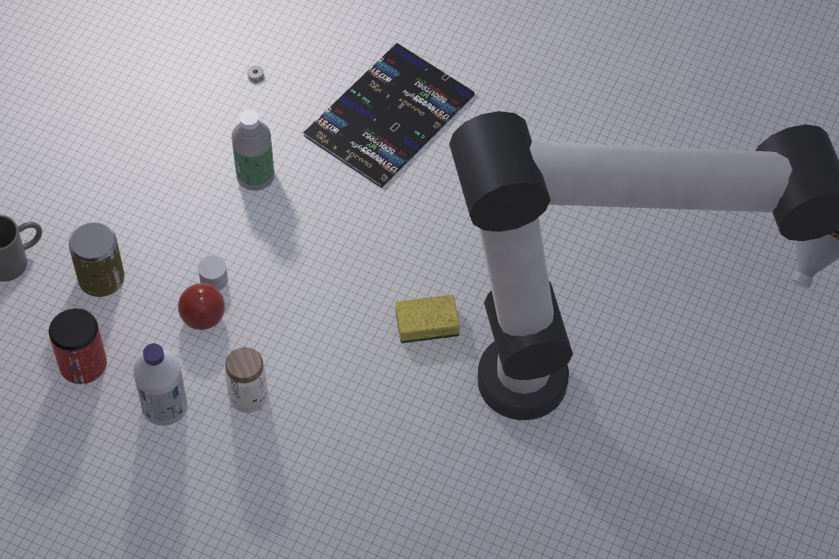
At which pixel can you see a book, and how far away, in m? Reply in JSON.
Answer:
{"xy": [389, 114], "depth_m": 3.236}

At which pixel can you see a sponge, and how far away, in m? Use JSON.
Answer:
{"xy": [427, 319], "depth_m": 2.998}

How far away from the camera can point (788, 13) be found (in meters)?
3.37

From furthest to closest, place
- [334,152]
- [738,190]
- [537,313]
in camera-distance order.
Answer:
[334,152]
[537,313]
[738,190]

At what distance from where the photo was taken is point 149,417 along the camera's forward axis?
2917 mm

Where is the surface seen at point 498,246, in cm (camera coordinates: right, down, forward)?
(10.5, -4.4, 257.0)

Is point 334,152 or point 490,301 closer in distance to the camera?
point 490,301

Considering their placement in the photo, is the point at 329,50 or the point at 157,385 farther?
the point at 329,50

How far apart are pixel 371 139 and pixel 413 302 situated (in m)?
0.34

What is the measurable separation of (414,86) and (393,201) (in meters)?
0.23

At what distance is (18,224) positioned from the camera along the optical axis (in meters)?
3.12

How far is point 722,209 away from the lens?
2.53 meters

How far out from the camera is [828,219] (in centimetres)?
254.3

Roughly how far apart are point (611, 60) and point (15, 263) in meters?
1.06

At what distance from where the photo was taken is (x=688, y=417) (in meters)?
2.94

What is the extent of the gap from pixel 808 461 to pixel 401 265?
2.320 ft

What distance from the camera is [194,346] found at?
300.4 centimetres

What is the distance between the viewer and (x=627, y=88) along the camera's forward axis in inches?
129.24

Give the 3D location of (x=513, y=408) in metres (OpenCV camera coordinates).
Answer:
(0.142, 0.195, 2.912)
